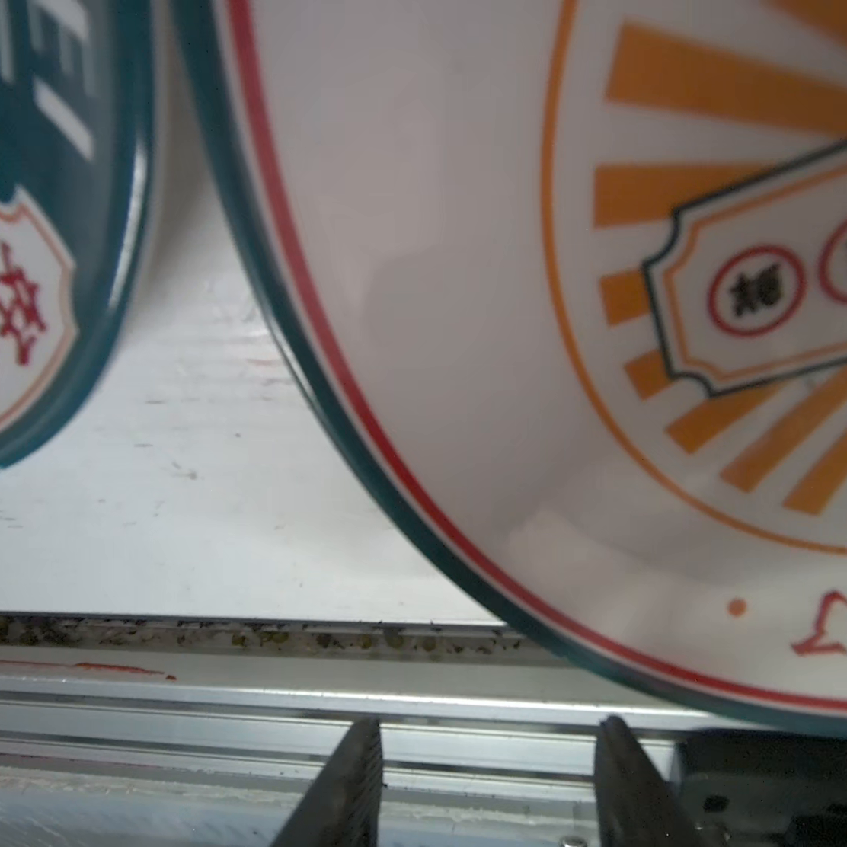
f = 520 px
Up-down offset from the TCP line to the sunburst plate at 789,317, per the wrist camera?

Up: 2.8 inches.

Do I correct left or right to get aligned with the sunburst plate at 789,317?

Right.

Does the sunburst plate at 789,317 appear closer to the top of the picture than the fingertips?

Yes.

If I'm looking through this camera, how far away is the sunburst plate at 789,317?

2.7 inches.

